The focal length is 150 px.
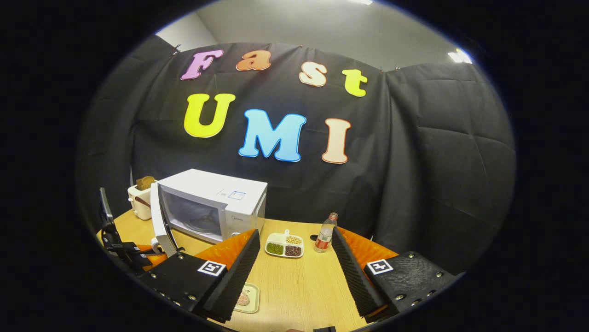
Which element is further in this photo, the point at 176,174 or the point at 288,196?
the point at 288,196

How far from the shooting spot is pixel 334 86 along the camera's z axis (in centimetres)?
74.5

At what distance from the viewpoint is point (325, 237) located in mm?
481

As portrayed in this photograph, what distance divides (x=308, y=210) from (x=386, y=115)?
0.835m

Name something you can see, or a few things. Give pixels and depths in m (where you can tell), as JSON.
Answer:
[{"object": "divided dish", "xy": [284, 244], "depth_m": 0.526}, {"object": "food tray", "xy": [246, 297]}, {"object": "door", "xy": [161, 221]}, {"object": "bottle", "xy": [325, 233], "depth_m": 0.482}]

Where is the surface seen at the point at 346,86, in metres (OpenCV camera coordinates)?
(0.324, -0.593, 0.752)

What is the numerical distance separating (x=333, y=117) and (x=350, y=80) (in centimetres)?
36.4

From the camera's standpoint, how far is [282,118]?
0.736 m

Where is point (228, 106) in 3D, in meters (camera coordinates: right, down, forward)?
(-0.370, -0.394, 0.683)

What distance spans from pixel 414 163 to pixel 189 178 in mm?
1060

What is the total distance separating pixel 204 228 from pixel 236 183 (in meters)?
0.258

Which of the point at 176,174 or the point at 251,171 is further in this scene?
the point at 251,171

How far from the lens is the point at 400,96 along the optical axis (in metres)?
0.636

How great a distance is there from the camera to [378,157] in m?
0.783

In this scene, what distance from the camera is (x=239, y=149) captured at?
727mm

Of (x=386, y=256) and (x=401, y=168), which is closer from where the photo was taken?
(x=386, y=256)

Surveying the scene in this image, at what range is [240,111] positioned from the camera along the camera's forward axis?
0.700m

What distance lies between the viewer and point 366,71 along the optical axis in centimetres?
74.7
